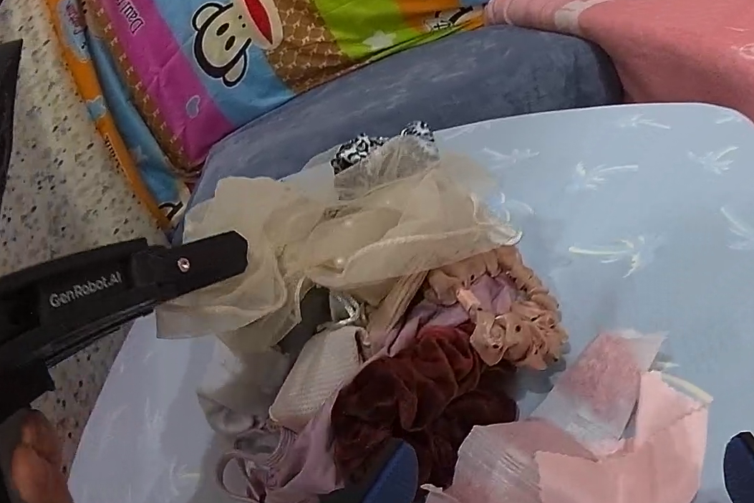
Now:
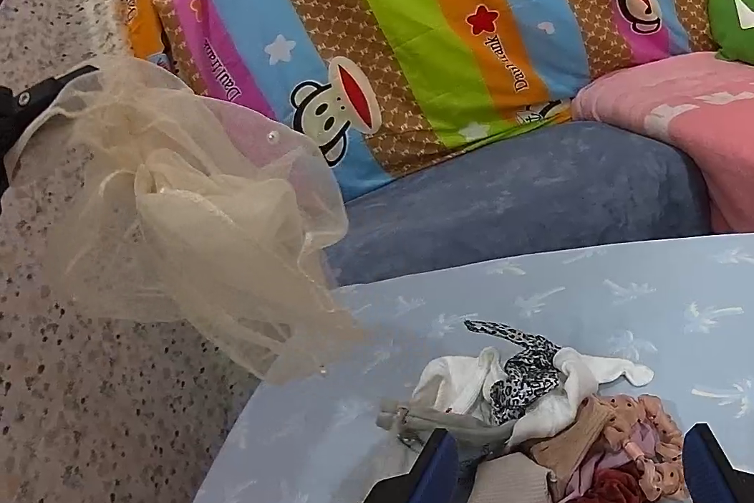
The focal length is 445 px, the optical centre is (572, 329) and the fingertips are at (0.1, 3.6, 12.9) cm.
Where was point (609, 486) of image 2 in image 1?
[425, 342]
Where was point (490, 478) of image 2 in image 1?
[309, 353]
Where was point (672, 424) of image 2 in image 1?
[535, 280]
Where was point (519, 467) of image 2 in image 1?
[338, 335]
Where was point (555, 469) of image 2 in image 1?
[367, 328]
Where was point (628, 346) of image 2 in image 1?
[498, 208]
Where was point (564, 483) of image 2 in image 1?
[378, 345]
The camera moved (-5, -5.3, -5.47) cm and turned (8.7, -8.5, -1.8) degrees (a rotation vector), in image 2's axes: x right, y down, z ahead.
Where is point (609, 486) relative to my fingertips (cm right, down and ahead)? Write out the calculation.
Match in image 1: (425, 342)
Lens distortion: small
Without the rotation = (425, 342) rotated by (-8.7, 8.5, 1.8) degrees = (492, 405)
Parallax in x = 492 − 609 = -117 px
Pixels from centre = 492 − 572 = -80 px
Depth = (focal length × move right − pixels from centre × move ahead) / parallax = (445 × (-5) − (-80) × (-5.47)) / (-117) = (-2225 − 437.6) / (-117) = -2662.6 / (-117) = 22.8 cm
Right of the camera ≈ 1.9 cm
Down from the camera ≈ 8.4 cm
From the fingertips = (right, down, depth) − fingertips = (1.9, 8.4, 22.8) − (0.1, 3.6, 12.9) = (1.8, 4.8, 9.9) cm
Would closing now pinch that exact spot? no
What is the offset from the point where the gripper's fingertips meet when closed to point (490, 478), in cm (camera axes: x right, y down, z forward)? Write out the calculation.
Match in image 1: (309, 353)
Lens distortion: too large to triangulate
Depth by eye ≈ 25.5 cm
Right of the camera ≈ -4.9 cm
Down from the camera ≈ 9.0 cm
From the fingertips = (right, down, depth) − fingertips = (-4.9, 9.0, 25.5) − (0.1, 3.6, 12.9) = (-5.0, 5.4, 12.6) cm
Would closing now pinch that exact spot? no
